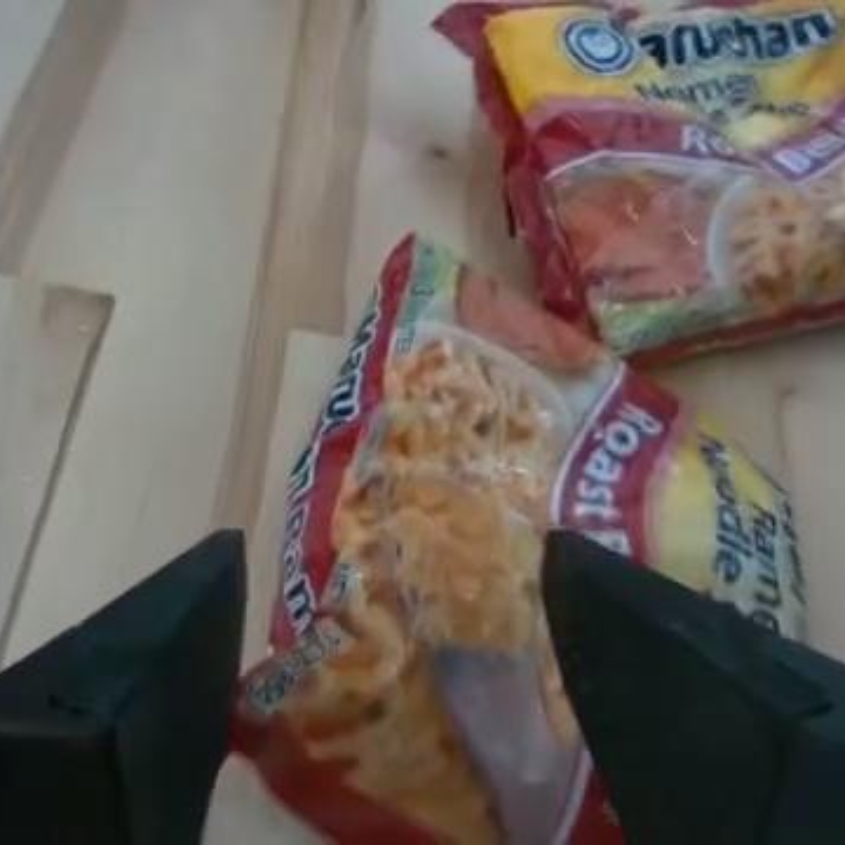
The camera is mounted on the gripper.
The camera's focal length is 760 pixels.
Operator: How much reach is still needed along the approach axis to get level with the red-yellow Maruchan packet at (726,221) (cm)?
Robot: I'd say 10.3 cm.
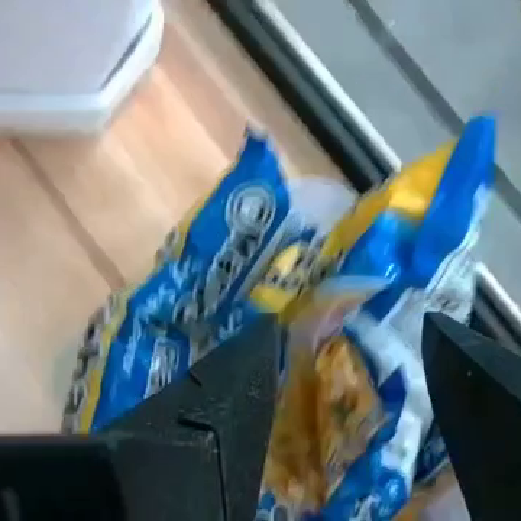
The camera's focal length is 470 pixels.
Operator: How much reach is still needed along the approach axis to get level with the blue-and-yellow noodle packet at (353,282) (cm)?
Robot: I'd say 1.7 cm.
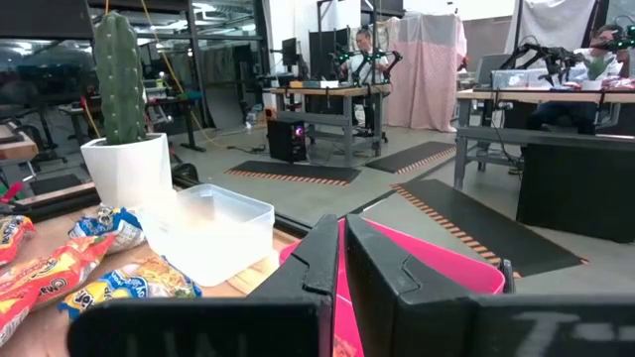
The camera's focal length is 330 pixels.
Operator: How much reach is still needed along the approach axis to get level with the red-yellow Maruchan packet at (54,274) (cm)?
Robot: I'd say 19.7 cm.
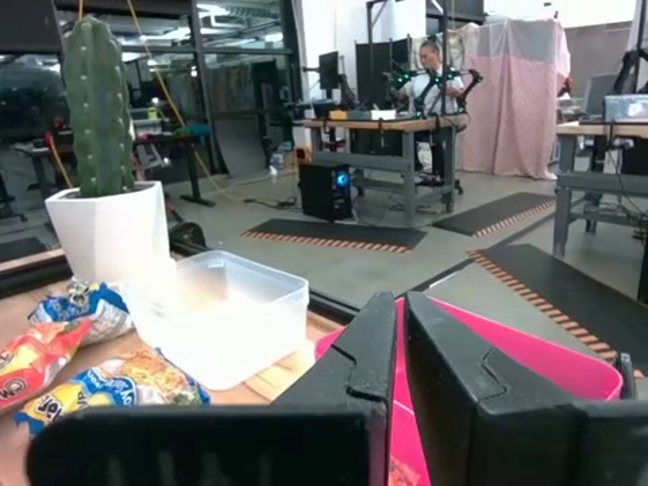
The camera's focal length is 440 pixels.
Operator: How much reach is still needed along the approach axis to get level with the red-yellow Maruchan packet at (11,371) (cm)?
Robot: I'd say 19.9 cm.
